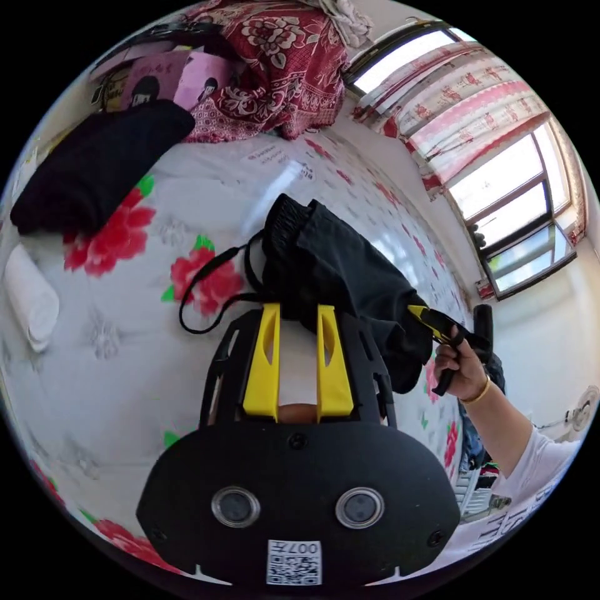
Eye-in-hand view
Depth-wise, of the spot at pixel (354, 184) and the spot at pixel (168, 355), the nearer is the spot at pixel (168, 355).
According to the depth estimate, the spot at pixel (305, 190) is 34.4 centimetres from the camera.
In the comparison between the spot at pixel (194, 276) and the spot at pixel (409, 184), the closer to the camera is the spot at pixel (194, 276).
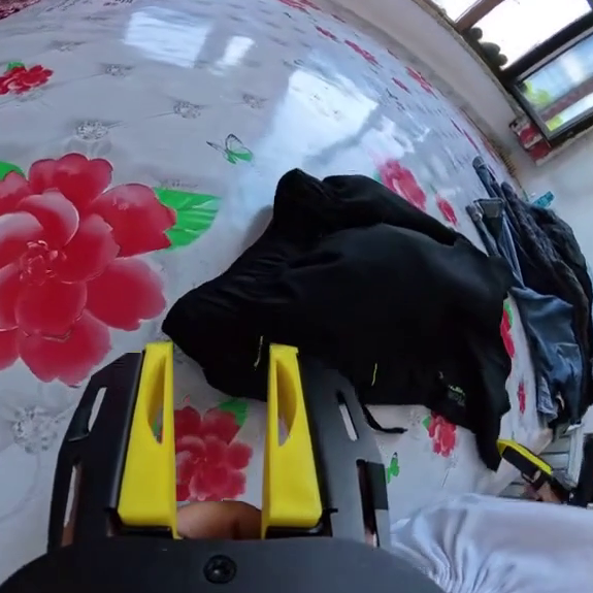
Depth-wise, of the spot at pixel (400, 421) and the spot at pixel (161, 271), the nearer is the spot at pixel (161, 271).
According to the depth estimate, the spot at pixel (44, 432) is 11.8 centimetres from the camera.
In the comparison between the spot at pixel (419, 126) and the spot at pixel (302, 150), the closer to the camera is the spot at pixel (302, 150).
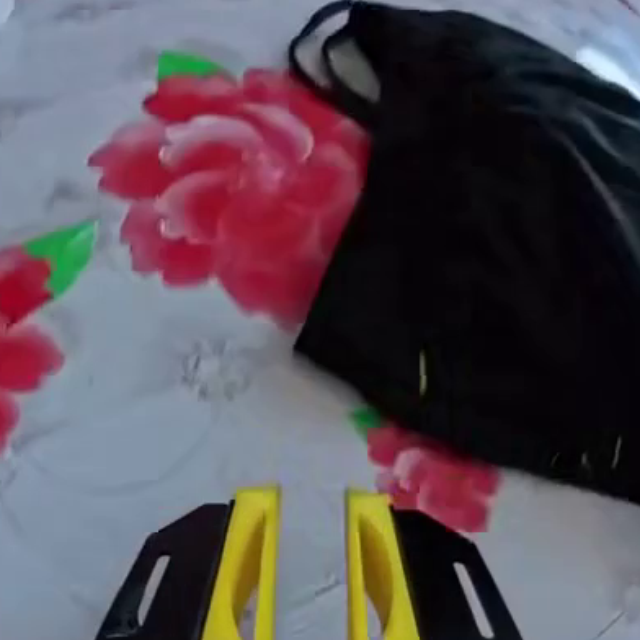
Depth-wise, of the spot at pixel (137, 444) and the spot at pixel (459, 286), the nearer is the spot at pixel (137, 444).
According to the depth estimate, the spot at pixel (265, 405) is 20.7 centimetres from the camera.
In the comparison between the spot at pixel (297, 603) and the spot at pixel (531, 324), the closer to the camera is the spot at pixel (297, 603).
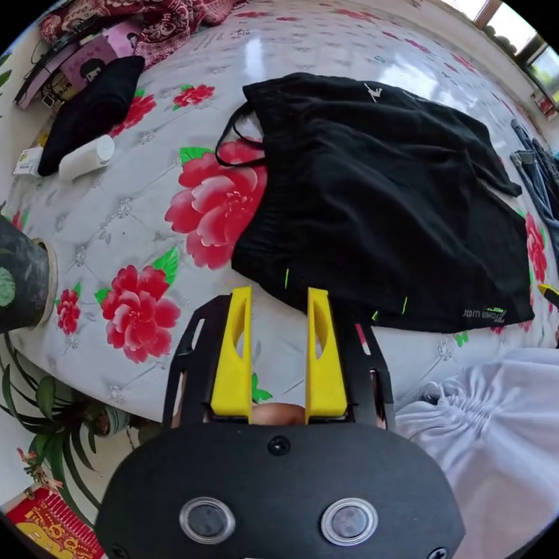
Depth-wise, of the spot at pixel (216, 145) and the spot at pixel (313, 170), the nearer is the spot at pixel (313, 170).
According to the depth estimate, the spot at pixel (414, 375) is 20.7 centimetres from the camera.
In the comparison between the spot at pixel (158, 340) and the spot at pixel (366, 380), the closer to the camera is the spot at pixel (366, 380).
